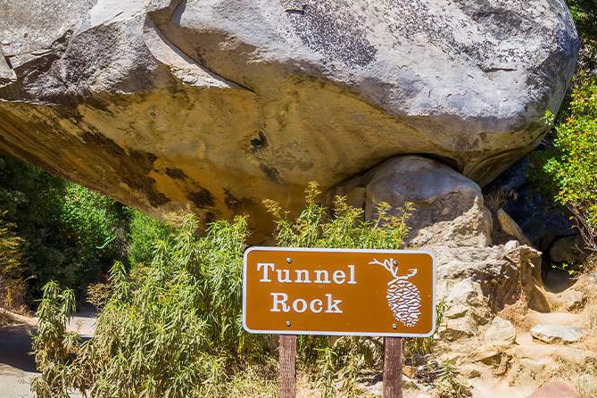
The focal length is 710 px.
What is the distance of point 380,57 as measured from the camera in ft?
24.3

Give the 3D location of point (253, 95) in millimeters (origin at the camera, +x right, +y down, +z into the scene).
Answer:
(-491, -1110, 7662)

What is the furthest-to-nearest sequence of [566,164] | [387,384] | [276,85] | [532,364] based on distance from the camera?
[566,164]
[276,85]
[532,364]
[387,384]

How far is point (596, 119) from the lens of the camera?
28.8 feet

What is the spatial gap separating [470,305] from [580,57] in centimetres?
877

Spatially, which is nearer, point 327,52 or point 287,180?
point 327,52

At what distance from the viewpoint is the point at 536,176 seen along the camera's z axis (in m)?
9.95

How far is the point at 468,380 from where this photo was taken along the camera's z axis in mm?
6421

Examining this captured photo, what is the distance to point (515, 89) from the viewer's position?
777 centimetres

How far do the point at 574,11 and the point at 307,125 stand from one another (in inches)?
296

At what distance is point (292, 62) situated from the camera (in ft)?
23.8

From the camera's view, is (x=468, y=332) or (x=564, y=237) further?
(x=564, y=237)

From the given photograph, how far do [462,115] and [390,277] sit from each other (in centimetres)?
492

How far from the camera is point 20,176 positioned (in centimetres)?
1750

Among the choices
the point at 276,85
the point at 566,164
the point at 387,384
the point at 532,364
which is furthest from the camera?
the point at 566,164

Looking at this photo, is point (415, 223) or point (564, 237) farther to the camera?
point (564, 237)

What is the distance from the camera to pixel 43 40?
779 cm

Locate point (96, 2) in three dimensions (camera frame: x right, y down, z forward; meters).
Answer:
(-2.22, -2.17, 7.65)

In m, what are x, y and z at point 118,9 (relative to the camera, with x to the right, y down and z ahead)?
(-1.94, -2.05, 7.50)

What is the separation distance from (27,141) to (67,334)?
480 cm

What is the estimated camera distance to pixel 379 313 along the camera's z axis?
117 inches

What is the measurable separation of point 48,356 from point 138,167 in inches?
160

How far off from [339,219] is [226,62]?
2.07 meters
